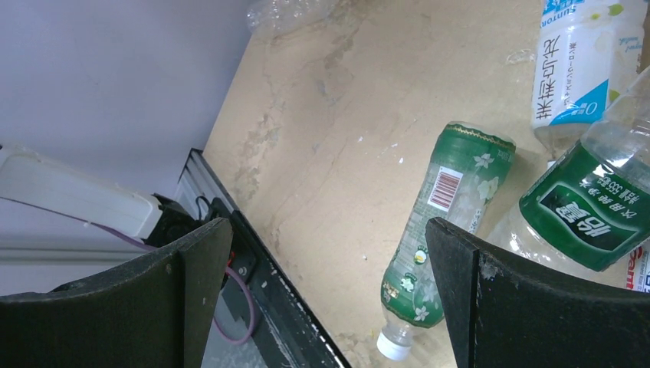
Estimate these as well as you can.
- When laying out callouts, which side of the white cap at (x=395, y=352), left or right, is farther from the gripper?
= right
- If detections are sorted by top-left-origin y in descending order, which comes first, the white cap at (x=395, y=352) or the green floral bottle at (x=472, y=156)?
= the white cap
